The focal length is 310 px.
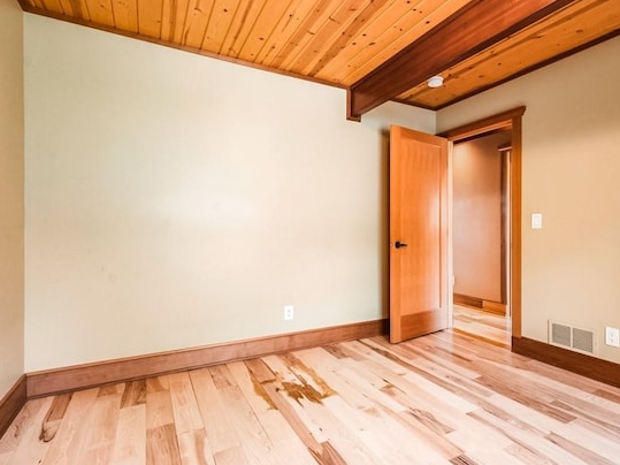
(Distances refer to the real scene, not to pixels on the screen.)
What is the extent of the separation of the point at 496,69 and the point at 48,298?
372cm

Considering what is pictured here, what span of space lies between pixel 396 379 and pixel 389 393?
213mm

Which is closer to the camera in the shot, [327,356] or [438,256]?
[327,356]

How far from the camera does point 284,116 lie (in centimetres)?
266

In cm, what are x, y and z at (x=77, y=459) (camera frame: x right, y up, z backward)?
(-105, -103, -140)

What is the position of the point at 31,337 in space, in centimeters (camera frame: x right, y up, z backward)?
(-170, -64, -190)

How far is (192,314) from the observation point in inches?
91.3

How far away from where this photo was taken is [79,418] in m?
1.71

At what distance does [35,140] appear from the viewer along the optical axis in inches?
74.8

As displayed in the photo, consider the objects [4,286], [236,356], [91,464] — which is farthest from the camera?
[236,356]

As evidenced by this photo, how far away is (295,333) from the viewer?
270 cm

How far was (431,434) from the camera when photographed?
5.20 ft

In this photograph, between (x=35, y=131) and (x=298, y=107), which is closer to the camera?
(x=35, y=131)

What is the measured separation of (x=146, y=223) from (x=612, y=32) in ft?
11.2

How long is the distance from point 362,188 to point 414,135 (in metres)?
0.71

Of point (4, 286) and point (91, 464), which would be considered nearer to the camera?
point (91, 464)

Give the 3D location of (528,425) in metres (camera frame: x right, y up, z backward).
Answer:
(1.16, -1.02, -1.66)

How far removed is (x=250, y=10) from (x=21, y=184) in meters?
1.71

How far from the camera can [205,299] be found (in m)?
2.36

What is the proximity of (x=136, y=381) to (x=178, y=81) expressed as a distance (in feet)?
7.02

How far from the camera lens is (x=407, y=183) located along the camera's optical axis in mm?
2984

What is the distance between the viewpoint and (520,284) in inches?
105

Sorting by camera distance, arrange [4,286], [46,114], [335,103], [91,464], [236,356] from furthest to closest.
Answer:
[335,103] > [236,356] > [46,114] > [4,286] > [91,464]
